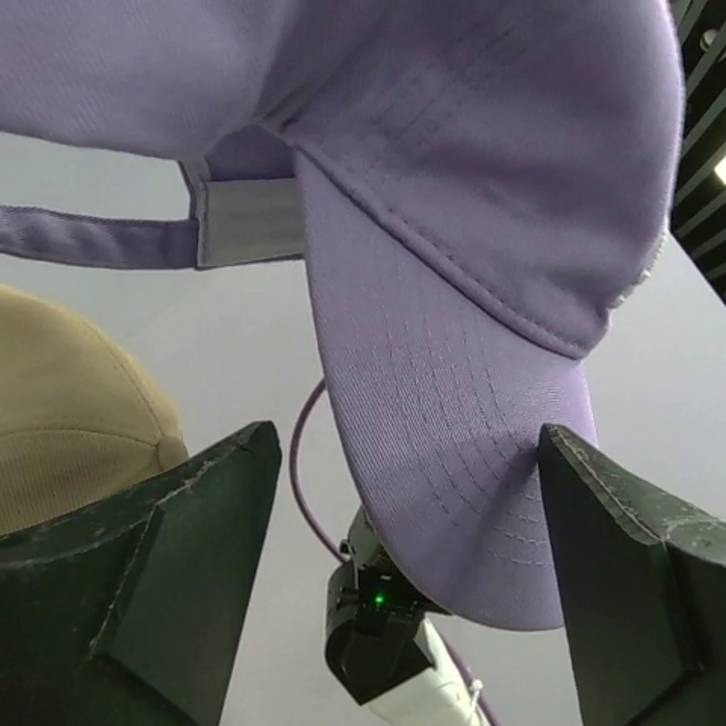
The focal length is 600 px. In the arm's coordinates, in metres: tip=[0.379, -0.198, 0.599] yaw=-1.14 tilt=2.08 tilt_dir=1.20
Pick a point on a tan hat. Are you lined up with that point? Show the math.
Tan hat: pixel (64, 424)
Spot straight below the gripper: (405, 435)
Offset right in the image ≈ -0.069 m
Offset up in the image ≈ 0.036 m
Image right, in the arm's axes = (cos(yaw), sin(yaw)) = (cos(-1.14), sin(-1.14)) = (0.418, -0.909)
Image up, in the arm's axes = (-sin(yaw), cos(yaw)) = (0.909, 0.418)
Move = offset right × image right + offset up × image up = -0.069 × (0.418, -0.909) + 0.036 × (0.909, 0.418) = (0.004, 0.078) m
Target = tip + move = (0.379, -0.198) + (0.004, 0.078) = (0.383, -0.120) m
Length of the move = √(0.004² + 0.078²) = 0.078 m
Lined up (within 0.02 m)? 0.078 ≥ 0.02, so no
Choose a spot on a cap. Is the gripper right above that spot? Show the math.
Cap: pixel (443, 242)
Spot straight below the gripper: (405, 435)
Offset right in the image ≈ -0.029 m, after correcting for the viewing angle (in raw pixels, the point is right of the landing spot)
Offset up in the image ≈ -0.020 m, after correcting for the viewing angle (in raw pixels, the point is above the landing spot)
Image right, in the arm's axes = (cos(yaw), sin(yaw)) = (cos(-1.14), sin(-1.14)) = (0.418, -0.909)
Image up, in the arm's axes = (-sin(yaw), cos(yaw)) = (0.909, 0.418)
Move = offset right × image right + offset up × image up = -0.029 × (0.418, -0.909) + (-0.020) × (0.909, 0.418) = (-0.030, 0.018) m
Target = tip + move = (0.379, -0.198) + (-0.030, 0.018) = (0.349, -0.180) m
Length of the move = √((-0.030)² + 0.018²) = 0.035 m
Lined up (within 0.02 m)? 0.035 ≥ 0.02, so no
